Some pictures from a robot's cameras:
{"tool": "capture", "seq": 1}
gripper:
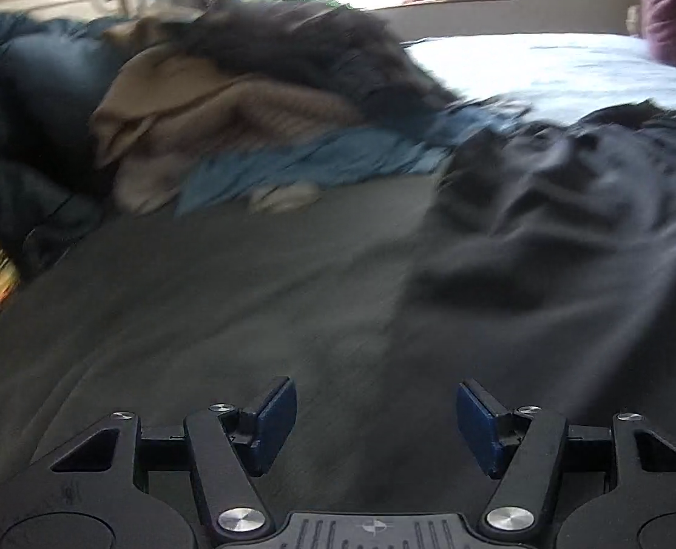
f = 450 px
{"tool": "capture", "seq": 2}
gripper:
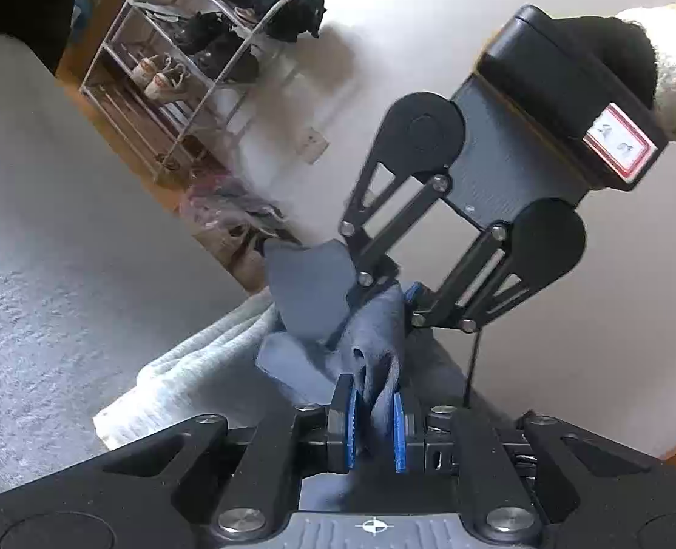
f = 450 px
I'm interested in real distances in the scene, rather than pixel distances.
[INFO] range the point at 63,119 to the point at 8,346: 10.3 inches
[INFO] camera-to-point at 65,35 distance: 19.0 inches
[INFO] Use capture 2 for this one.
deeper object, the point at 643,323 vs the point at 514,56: The point at 643,323
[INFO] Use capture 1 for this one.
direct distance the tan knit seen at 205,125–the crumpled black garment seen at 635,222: 18.7 inches
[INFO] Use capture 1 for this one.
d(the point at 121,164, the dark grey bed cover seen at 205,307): 13.5 inches
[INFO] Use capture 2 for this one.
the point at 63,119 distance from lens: 14.2 inches
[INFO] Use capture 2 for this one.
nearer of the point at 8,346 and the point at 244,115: The point at 8,346
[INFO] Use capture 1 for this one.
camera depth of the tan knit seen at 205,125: 20.5 inches
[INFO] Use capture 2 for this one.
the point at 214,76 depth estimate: 39.9 inches
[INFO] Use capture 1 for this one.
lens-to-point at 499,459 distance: 3.4 inches
